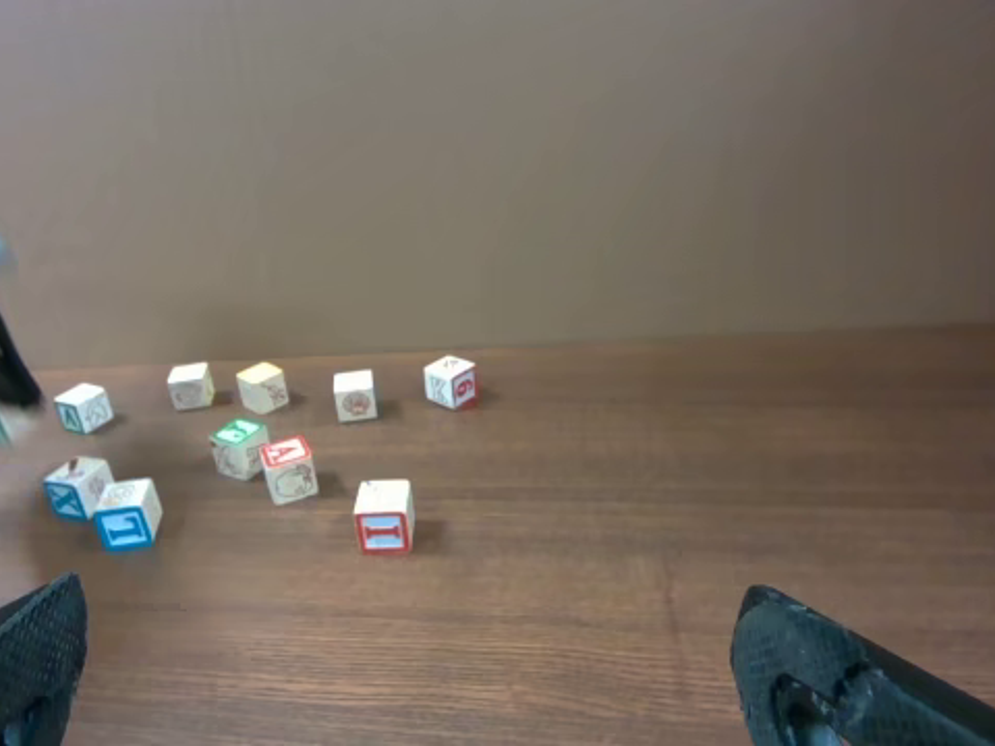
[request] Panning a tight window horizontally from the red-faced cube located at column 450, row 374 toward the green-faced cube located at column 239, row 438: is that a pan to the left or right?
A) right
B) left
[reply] B
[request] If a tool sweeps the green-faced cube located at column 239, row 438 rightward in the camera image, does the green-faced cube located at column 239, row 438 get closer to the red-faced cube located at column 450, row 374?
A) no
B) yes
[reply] B
